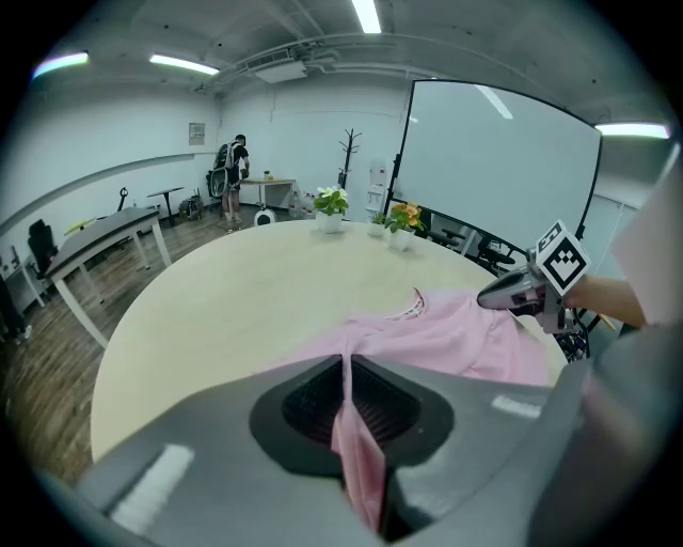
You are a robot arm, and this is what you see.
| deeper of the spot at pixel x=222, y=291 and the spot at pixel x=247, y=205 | spot at pixel x=247, y=205 |
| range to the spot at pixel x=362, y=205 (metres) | 2.82 |
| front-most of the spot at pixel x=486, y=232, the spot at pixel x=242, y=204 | spot at pixel x=486, y=232 |
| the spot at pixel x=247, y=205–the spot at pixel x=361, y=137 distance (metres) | 3.16 |
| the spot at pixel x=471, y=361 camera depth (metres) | 0.16 |
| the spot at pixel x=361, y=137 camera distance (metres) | 2.24 |
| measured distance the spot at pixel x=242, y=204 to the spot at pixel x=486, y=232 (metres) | 4.82 |
